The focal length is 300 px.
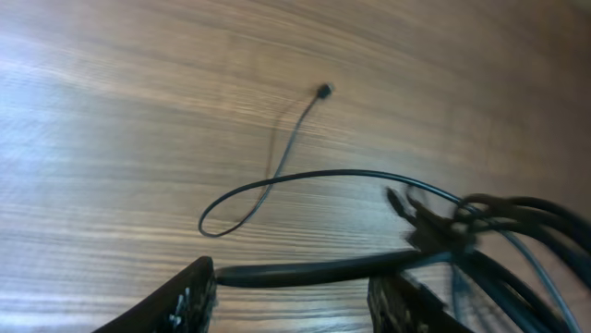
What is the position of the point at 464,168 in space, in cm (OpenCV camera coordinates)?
(29.2, 0.3, 51.5)

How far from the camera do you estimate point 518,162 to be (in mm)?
574

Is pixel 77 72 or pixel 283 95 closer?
pixel 77 72

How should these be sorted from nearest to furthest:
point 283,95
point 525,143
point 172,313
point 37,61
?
1. point 172,313
2. point 37,61
3. point 283,95
4. point 525,143

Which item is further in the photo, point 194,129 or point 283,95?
point 283,95

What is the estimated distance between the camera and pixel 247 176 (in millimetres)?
366

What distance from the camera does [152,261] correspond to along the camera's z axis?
0.324 m

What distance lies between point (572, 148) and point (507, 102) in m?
0.236

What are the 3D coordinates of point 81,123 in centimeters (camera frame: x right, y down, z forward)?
(-21.7, -4.4, 30.0)

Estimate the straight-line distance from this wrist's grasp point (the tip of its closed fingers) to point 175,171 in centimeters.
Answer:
27.5

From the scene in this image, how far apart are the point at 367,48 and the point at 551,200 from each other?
522mm

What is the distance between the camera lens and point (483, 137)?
1.752 feet

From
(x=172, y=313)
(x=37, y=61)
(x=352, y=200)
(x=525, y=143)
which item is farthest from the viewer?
(x=525, y=143)

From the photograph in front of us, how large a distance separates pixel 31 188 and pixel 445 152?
548mm

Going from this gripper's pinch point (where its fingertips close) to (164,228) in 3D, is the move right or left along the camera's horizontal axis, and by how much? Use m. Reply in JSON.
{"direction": "left", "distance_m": 0.144}

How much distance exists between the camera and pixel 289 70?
0.389 meters

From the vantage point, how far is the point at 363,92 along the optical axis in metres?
0.433

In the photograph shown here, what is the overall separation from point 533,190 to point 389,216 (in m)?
0.363

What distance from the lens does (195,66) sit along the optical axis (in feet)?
1.126

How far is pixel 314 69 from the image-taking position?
40.2cm

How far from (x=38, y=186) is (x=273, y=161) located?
0.241 m

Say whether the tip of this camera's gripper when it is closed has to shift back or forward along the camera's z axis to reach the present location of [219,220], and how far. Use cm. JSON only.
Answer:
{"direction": "forward", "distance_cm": 25.7}

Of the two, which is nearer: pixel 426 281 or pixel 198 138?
pixel 198 138

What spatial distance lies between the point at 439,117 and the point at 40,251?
0.550 meters

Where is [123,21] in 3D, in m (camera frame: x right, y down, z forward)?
(-0.184, -0.154, 0.315)

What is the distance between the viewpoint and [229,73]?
1.176 ft

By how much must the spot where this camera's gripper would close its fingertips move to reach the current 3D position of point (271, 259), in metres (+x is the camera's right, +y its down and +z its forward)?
(-0.031, 0.082, 0.282)
